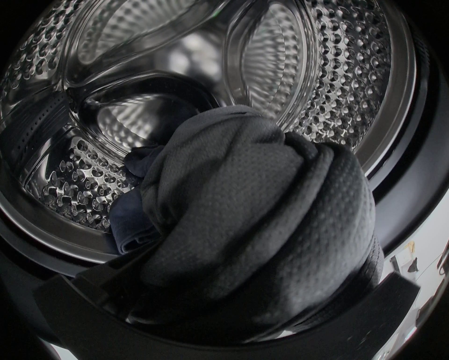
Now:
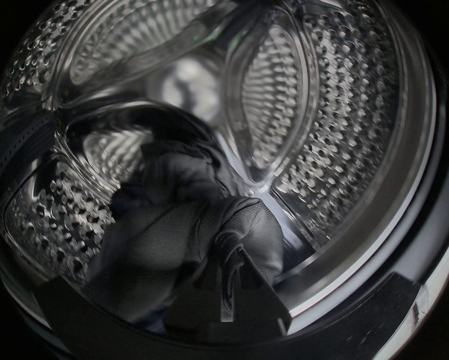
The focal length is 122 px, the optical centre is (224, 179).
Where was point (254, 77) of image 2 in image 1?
[254, 46]
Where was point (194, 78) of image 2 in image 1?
[197, 51]
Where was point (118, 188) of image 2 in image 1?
[130, 154]
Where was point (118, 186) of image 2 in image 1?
[130, 152]
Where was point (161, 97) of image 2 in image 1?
[169, 68]
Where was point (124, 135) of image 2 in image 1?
[134, 104]
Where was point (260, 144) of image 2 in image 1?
[260, 109]
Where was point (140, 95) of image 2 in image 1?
[149, 68]
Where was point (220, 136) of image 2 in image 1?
[222, 101]
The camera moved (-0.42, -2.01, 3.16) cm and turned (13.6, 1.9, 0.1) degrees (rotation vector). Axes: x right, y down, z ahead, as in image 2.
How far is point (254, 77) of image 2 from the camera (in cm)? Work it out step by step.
Match in image 1: (254, 46)
Lens distortion: too large to triangulate
Depth by eye ≈ 14.3 cm
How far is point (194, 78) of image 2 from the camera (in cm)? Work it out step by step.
Match in image 1: (197, 51)
Lens distortion: too large to triangulate
Depth by eye ≈ 12.6 cm
